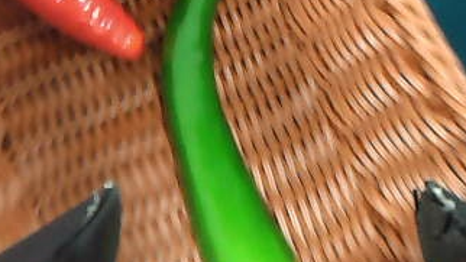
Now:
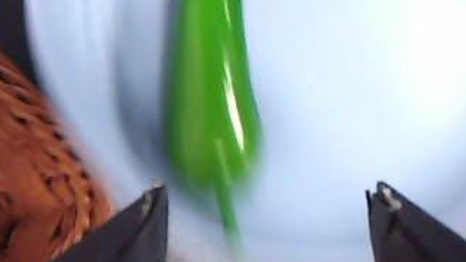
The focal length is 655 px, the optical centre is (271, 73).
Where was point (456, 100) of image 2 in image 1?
out of view
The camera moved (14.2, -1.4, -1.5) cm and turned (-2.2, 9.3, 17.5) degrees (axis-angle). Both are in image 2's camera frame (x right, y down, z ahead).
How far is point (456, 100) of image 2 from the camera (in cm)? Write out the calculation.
Match in image 1: out of view, so can't triangulate
Depth by eye ~ 35.0 cm
